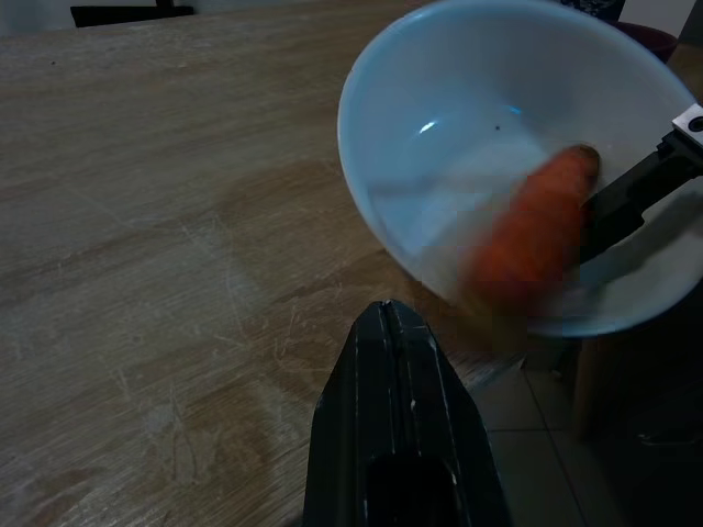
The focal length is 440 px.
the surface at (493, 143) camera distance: 215 mm.
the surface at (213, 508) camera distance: 130 mm.
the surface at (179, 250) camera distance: 218 mm.
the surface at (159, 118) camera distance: 341 mm.
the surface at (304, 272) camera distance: 207 mm.
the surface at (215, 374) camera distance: 165 mm.
